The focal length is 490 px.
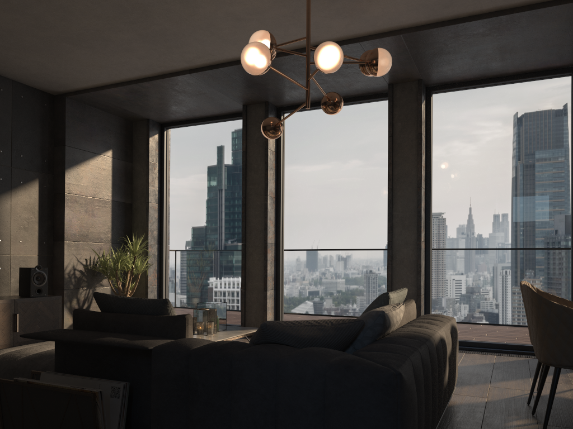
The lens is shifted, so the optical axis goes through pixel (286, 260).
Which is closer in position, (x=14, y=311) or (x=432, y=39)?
(x=432, y=39)

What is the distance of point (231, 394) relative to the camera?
202 centimetres

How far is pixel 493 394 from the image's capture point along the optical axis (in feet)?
11.8

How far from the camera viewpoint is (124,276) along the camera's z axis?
23.3 ft

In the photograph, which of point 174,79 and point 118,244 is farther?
point 118,244

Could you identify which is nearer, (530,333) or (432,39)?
(530,333)

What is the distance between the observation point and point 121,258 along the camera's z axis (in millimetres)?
6459

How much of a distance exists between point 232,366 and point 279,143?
16.0 feet

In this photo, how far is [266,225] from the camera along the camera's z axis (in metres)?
6.28

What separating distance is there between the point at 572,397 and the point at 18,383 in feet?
11.7

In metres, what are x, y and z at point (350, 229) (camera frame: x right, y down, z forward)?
(0.79, -0.37, 6.13)

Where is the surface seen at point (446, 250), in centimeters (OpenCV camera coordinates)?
(183, -11, 565)

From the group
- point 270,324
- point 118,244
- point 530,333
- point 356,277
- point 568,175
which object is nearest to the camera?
point 270,324

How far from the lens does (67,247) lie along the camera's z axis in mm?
6204

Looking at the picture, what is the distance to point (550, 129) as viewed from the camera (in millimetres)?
5218

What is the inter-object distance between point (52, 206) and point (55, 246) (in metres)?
0.50

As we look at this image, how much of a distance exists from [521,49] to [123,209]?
5.31 metres

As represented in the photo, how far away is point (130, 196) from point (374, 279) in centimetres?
374

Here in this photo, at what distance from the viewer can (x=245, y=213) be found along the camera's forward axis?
253 inches

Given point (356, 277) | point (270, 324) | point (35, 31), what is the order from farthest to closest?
point (356, 277), point (35, 31), point (270, 324)

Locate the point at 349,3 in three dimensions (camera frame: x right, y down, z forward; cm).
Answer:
(51, -207, 400)

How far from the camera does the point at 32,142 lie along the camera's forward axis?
596 centimetres

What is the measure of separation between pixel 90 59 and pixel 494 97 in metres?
4.34
